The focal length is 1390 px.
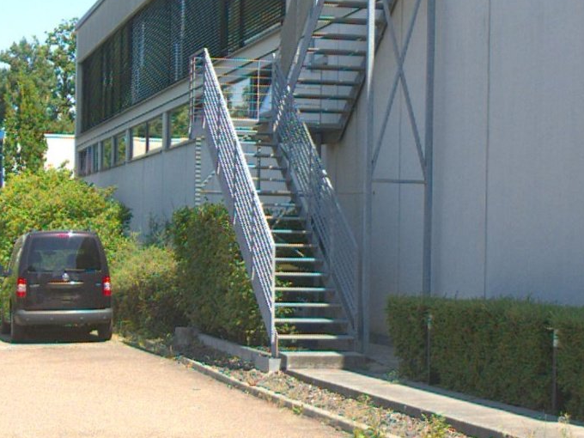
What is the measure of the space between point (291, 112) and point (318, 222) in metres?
1.99

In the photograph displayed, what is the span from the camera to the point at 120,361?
20145 millimetres

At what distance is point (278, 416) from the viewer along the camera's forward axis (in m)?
13.9

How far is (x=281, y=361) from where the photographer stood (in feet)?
55.4

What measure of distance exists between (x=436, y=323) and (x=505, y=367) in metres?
1.63

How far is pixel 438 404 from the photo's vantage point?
41.8 feet

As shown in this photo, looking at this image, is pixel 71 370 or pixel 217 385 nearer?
pixel 217 385

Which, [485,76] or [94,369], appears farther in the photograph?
[94,369]

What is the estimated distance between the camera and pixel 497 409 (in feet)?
40.7

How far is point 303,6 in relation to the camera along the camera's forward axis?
66.0 ft

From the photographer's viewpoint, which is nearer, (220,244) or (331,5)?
(220,244)

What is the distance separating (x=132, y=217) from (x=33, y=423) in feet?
74.2

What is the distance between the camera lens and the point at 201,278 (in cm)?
2093

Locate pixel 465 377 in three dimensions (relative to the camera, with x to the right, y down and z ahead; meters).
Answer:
(1.77, 1.55, 14.27)

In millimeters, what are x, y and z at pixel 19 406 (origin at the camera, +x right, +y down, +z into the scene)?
(-2887, 1899, 14560)

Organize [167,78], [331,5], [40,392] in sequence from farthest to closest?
[167,78], [331,5], [40,392]

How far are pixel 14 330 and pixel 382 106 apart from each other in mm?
7629

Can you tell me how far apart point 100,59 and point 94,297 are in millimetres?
25577

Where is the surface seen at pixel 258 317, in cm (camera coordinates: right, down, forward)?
(-45, 128, 1887)

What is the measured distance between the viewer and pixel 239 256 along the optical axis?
19.3 metres

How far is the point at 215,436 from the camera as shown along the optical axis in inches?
483

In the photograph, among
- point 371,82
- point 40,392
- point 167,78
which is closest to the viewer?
point 40,392

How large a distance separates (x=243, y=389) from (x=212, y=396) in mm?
867
